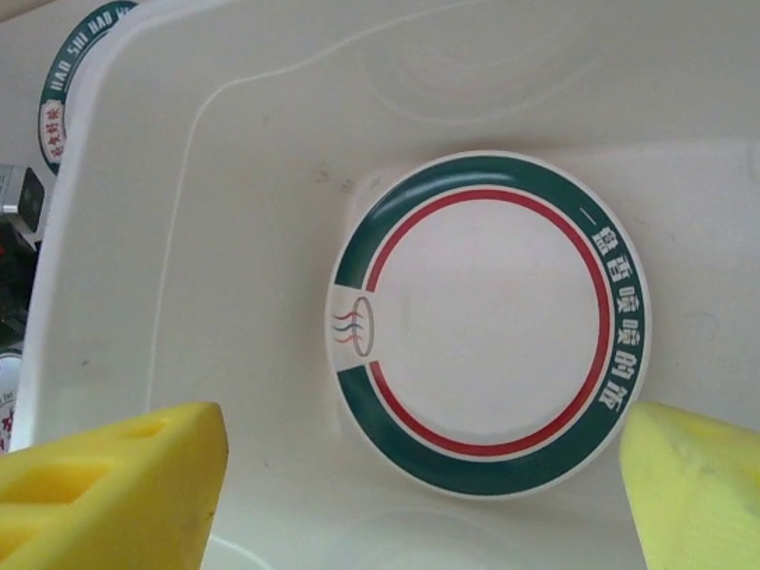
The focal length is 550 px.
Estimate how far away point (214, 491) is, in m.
0.092
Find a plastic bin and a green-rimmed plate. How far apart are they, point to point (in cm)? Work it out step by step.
Plastic bin: at (665, 46), depth ~ 20.7 cm
Green-rimmed plate: at (489, 319), depth ~ 30.4 cm
Offset in the image plane ~ 13.0 cm
Depth offset = 30.4 - 20.7 = 9.7 cm
Straight-line distance = sqrt(offset in the image plane**2 + depth offset**2) = sqrt(13.0**2 + 9.7**2) = 16.2 cm
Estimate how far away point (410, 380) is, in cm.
31.1
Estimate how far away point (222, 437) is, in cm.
9.5
